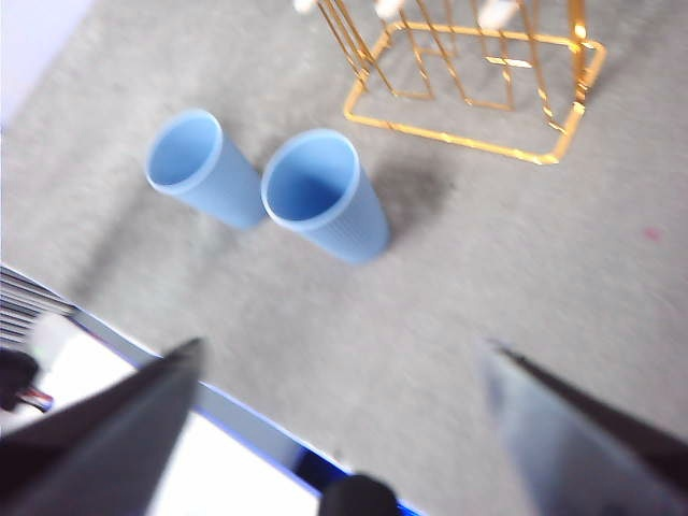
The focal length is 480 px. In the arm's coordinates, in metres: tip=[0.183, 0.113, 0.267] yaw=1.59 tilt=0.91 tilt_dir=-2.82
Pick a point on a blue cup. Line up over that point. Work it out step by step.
Blue cup: at (316, 190)
Where the gripper would land: (479, 449)
Error right in the picture: about -0.112 m
Error up in the picture: about 0.215 m
Picture right, in the arm's axes = (cos(yaw), sin(yaw)) = (cos(1.59), sin(1.59)) = (-0.019, 1.000)
Picture up, in the arm's axes = (-sin(yaw), cos(yaw)) = (-1.000, -0.019)
Move = error right * picture right + error up * picture up = -0.112 * (-0.019, 1.000) + 0.215 * (-1.000, -0.019) = (-0.213, -0.116) m
Target = tip + move = (0.183, 0.113) + (-0.213, -0.116) = (-0.030, -0.003) m
Length of the move = sqrt((-0.213)^2 + (-0.116)^2) = 0.243 m
Lined up before the move (within 0.02 m)? 0.243 >= 0.02, so no
